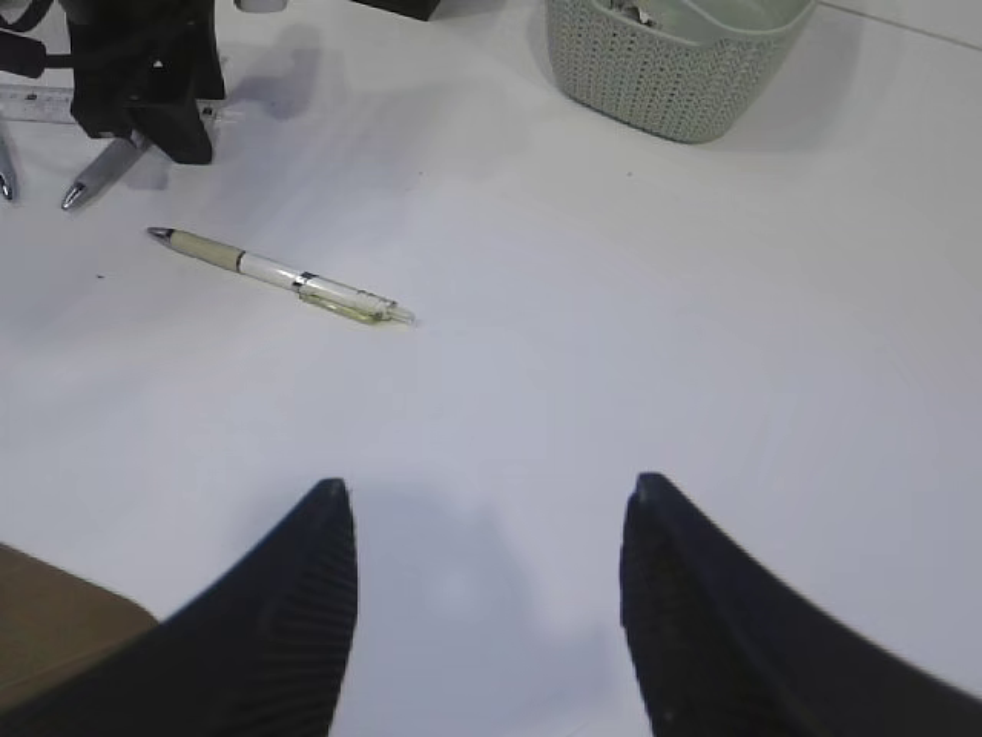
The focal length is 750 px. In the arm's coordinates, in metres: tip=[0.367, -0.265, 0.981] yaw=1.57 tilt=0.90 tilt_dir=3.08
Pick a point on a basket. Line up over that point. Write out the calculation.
Basket: pixel (672, 68)
Where the gripper would land: (437, 635)
Offset right in the image ≈ 0.127 m
Offset up in the image ≈ 0.299 m
Image right, in the arm's axes = (cos(yaw), sin(yaw)) = (cos(1.57), sin(1.57)) = (0.001, 1.000)
Image up, in the arm's axes = (-sin(yaw), cos(yaw)) = (-1.000, 0.001)
Move = offset right × image right + offset up × image up = 0.127 × (0.001, 1.000) + 0.299 × (-1.000, 0.001) = (-0.299, 0.127) m
New position = tip + move = (0.367, -0.265) + (-0.299, 0.127) = (0.068, -0.138) m
Length of the move = √((-0.299)² + 0.127²) = 0.325 m
Already lined up (within 0.02 m)? 0.325 ≥ 0.02, so no
